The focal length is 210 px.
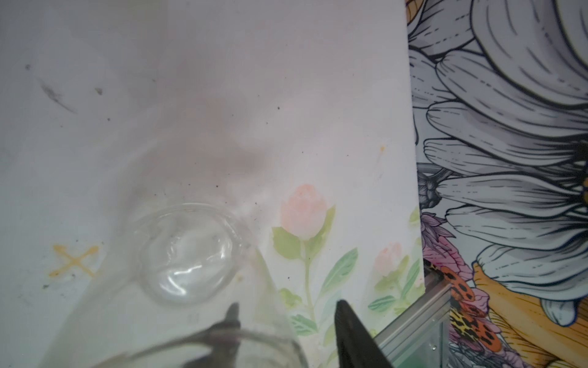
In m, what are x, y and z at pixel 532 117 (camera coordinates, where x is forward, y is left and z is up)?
(0.147, -0.174, 0.050)

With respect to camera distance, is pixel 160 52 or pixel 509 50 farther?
pixel 509 50

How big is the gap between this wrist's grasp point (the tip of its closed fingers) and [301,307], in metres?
0.125

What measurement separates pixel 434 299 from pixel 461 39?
0.318 m

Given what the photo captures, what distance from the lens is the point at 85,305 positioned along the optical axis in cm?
12.3

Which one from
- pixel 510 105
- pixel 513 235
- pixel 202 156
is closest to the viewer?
pixel 202 156

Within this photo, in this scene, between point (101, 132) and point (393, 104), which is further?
point (393, 104)

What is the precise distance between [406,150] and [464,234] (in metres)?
0.139

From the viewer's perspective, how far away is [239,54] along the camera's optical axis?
0.115 metres

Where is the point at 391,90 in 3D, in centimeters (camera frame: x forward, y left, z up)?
(16.4, -8.2, 7.6)

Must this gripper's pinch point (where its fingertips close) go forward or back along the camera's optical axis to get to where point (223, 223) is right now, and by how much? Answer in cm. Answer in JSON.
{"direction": "forward", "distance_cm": 4.7}

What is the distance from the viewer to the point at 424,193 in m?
0.253

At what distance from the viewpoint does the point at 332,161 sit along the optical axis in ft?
0.537

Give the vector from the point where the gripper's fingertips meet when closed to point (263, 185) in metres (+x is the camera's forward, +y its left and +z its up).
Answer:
(0.051, 0.019, 0.055)

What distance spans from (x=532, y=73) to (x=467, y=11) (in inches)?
2.25

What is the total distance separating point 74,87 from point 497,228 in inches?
13.36

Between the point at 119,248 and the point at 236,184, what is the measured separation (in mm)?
75

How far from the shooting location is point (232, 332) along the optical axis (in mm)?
77

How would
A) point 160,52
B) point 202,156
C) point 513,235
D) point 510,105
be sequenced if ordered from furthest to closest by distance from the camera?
point 513,235, point 510,105, point 202,156, point 160,52

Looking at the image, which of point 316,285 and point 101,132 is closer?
point 101,132

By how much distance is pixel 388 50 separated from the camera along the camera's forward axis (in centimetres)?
15.2

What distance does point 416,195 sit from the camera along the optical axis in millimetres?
224

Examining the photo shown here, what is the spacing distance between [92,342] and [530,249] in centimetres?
36.2

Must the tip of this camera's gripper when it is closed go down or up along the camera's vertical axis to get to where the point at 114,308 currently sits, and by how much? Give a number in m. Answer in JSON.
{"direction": "down", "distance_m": 0.018}

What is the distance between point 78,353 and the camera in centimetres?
13.1

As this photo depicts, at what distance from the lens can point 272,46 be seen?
121mm

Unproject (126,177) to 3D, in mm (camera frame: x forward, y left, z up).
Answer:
(112, 88, 7)
